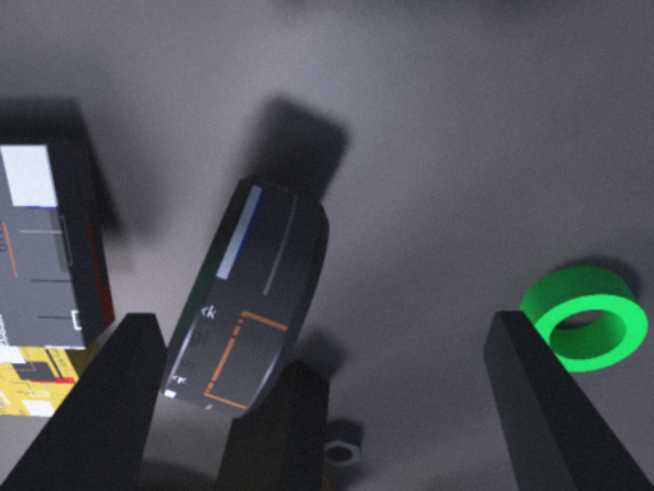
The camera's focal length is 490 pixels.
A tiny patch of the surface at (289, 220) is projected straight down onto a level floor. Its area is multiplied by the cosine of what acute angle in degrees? 83°
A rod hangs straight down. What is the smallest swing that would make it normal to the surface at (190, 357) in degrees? 12°
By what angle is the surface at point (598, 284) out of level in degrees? 90°
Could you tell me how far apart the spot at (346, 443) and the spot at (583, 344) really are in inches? 5.6 in
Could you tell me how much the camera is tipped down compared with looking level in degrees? 54°
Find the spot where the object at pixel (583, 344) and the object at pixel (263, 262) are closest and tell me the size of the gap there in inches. 4.1 in
